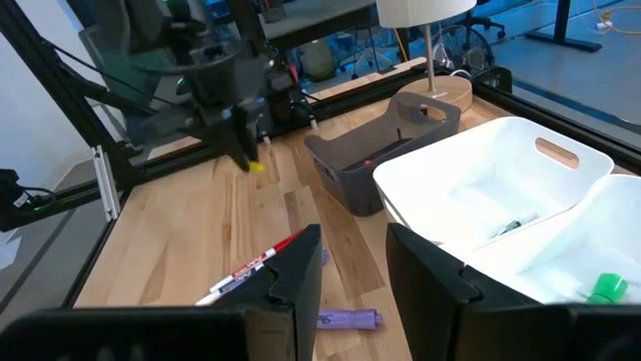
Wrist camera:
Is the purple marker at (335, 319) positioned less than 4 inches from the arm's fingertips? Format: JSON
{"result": false}
